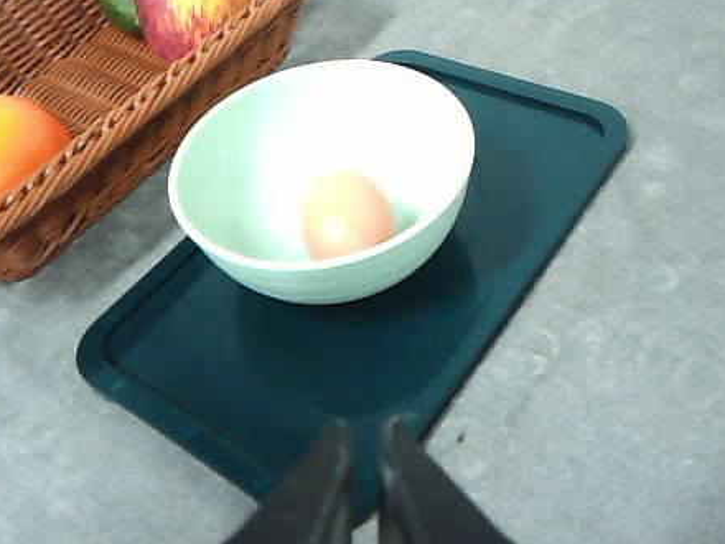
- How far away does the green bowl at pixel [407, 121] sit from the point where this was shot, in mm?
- 356 mm.
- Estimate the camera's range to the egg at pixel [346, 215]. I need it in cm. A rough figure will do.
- 33 cm.
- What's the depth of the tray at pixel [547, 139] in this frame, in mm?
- 392 mm.
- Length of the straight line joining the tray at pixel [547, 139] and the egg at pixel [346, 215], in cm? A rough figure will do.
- 13 cm.
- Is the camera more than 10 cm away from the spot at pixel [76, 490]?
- Yes.
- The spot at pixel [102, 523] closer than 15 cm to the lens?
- No.
